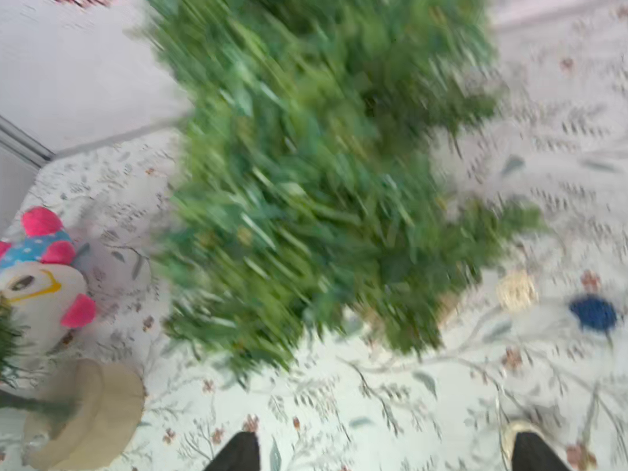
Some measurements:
In terms of distance to the camera, between pixel x=309, y=143 and pixel x=152, y=363 the larger belongs to pixel x=152, y=363.
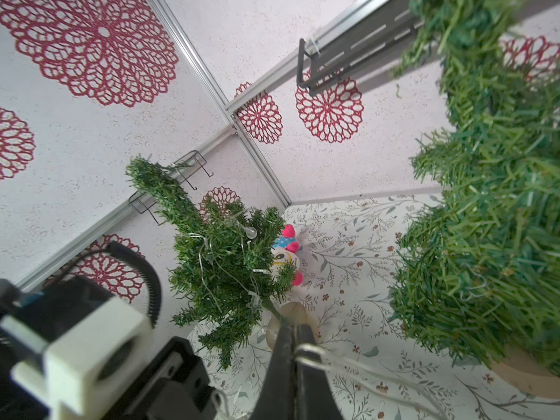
In terms of distance to the camera, between pixel x=200, y=68 and pixel x=513, y=393 the larger belongs to pixel x=200, y=68.
